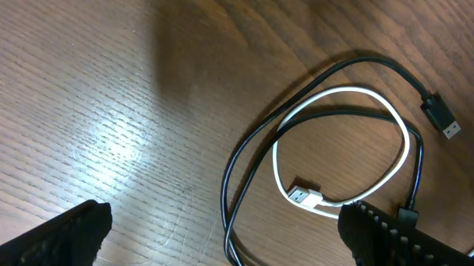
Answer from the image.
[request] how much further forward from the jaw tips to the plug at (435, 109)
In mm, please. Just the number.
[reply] 111
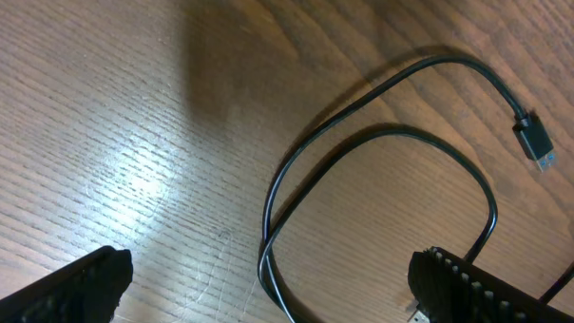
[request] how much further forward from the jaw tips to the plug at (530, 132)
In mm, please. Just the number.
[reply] 112
